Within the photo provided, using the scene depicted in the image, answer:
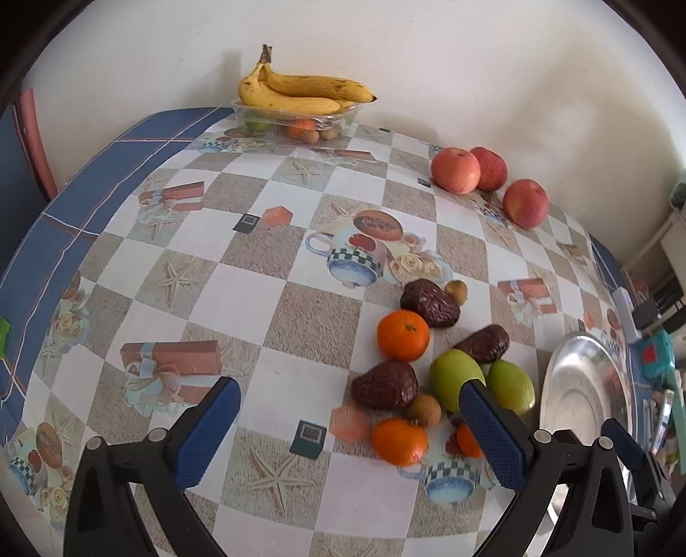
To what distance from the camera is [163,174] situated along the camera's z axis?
0.257 m

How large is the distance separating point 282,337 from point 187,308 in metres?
0.084

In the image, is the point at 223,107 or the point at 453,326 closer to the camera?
the point at 453,326

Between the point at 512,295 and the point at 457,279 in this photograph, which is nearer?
the point at 457,279

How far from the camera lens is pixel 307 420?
0.538 feet

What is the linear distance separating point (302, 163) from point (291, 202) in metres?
0.080

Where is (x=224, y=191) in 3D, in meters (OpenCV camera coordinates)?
(-0.138, -0.125, 0.255)

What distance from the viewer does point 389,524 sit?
0.436ft

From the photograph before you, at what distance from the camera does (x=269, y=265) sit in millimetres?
222

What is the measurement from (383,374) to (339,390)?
37mm

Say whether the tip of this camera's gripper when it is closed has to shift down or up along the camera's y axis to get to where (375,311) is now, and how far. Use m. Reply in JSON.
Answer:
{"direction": "up", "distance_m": 0.027}

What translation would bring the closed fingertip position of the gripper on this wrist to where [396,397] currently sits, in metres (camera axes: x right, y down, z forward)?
(0.031, 0.026, 0.027)

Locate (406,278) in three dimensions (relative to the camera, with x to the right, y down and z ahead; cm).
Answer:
(5.5, -2.2, 24.0)

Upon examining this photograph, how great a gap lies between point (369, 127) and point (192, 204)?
0.337 m

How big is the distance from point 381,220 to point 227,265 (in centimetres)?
16.3

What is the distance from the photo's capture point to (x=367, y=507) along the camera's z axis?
0.138 metres

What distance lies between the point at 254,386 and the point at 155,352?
0.284 ft

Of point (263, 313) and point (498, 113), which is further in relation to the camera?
point (498, 113)

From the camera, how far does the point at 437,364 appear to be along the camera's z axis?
17.5 cm

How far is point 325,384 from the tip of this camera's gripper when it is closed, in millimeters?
56

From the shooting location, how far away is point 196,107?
39.0 cm

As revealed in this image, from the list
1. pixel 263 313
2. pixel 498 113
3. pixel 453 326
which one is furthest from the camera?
pixel 498 113

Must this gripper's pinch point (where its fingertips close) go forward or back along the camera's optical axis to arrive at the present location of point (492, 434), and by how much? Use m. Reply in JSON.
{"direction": "back", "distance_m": 0.055}

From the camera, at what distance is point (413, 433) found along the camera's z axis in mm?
144

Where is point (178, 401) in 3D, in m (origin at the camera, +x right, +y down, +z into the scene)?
(-0.121, 0.071, 0.150)

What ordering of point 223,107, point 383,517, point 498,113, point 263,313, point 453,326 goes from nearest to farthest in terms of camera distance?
1. point 383,517
2. point 263,313
3. point 453,326
4. point 498,113
5. point 223,107

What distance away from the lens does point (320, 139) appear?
347 mm
